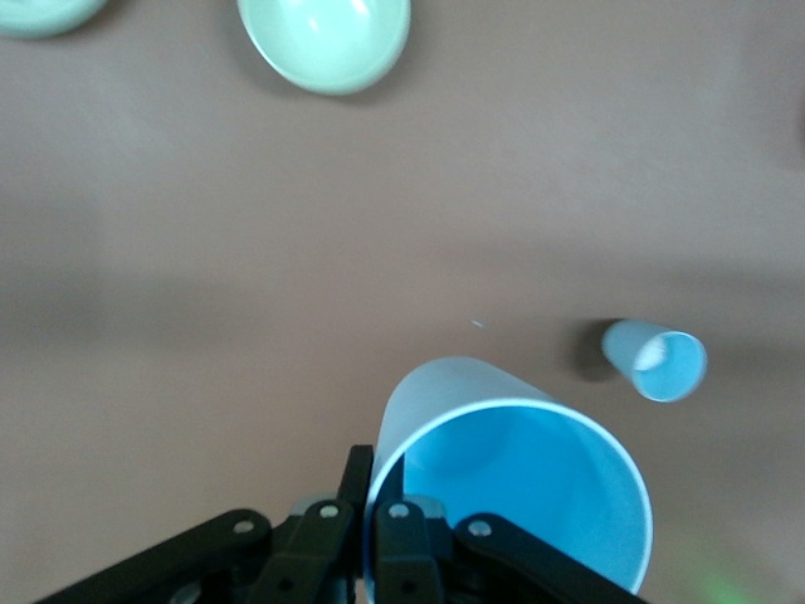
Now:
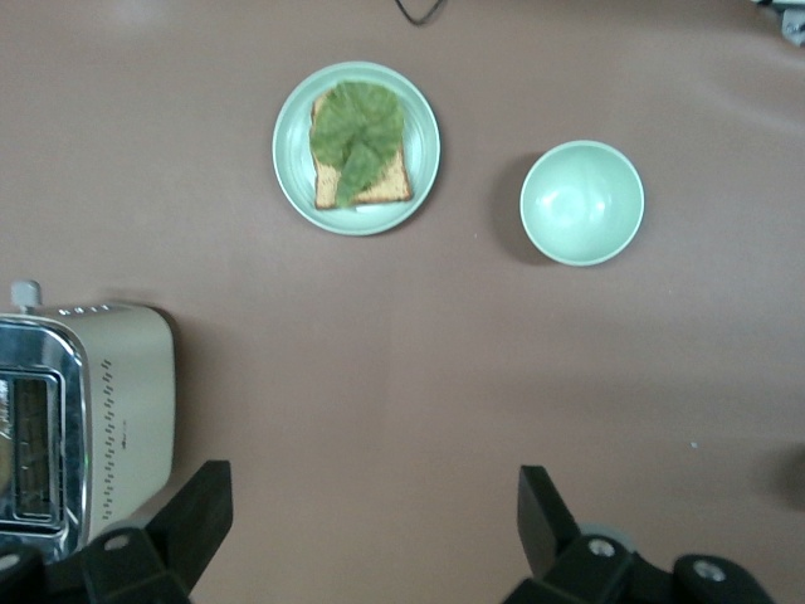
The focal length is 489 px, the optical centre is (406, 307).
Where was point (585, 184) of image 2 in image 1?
out of view
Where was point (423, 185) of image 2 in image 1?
out of view
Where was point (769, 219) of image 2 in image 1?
[568, 52]
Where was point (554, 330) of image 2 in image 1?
[312, 184]
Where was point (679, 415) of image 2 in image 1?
[462, 290]
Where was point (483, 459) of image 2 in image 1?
[233, 346]
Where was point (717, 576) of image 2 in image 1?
on the gripper
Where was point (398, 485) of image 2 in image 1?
[127, 380]
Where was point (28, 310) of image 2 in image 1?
out of view
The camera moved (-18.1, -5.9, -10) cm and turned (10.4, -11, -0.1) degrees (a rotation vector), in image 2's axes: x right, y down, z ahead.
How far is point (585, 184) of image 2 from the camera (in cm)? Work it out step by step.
Same point in image 1: out of view, so can't triangulate
Depth by eye ≈ 57.4 cm
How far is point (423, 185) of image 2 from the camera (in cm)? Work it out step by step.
Same point in image 1: out of view, so can't triangulate
Depth by eye ≈ 57.9 cm
